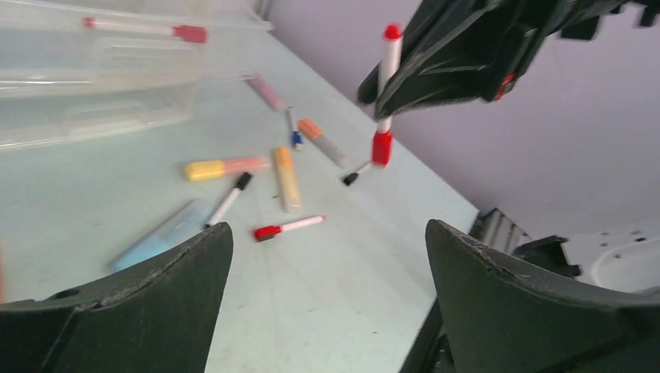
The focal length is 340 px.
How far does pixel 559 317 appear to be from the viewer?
0.202 feet

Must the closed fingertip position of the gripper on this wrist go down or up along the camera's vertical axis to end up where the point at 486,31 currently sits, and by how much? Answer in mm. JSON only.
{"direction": "up", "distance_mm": 110}

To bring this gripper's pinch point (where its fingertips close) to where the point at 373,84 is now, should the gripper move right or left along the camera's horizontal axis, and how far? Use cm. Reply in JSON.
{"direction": "right", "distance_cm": 2.6}

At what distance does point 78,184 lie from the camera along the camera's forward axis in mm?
338

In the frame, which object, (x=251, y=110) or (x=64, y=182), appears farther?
(x=251, y=110)

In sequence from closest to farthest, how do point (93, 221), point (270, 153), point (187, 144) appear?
point (93, 221) < point (187, 144) < point (270, 153)

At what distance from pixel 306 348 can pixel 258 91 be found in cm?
43.8

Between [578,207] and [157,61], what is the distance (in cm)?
73.3

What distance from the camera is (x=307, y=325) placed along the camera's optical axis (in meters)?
0.351

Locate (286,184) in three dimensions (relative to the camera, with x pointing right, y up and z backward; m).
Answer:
(-0.062, 0.004, -0.459)

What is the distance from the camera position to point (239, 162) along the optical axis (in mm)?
443

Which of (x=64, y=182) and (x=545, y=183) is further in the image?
(x=545, y=183)

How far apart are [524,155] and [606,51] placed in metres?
0.204

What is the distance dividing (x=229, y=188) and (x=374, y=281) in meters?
0.221

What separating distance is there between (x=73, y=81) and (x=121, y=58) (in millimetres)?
49

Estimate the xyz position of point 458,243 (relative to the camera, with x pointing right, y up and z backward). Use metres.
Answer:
(0.043, -0.019, -0.112)

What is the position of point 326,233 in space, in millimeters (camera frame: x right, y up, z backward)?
(-7, -61, -449)

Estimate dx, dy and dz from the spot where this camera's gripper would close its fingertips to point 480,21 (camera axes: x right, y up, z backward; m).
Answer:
(0.088, 0.115, -0.044)

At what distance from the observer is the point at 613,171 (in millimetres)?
584

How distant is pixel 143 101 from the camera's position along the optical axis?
0.418 meters

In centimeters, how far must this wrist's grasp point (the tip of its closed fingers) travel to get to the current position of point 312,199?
33.3

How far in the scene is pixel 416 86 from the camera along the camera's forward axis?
20.4 centimetres

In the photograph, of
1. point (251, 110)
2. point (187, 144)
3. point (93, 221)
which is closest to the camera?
point (93, 221)

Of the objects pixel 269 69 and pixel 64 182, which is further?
pixel 269 69

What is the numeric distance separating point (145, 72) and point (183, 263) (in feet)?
1.089

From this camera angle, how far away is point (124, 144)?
397mm

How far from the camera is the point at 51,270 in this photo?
27.9 cm
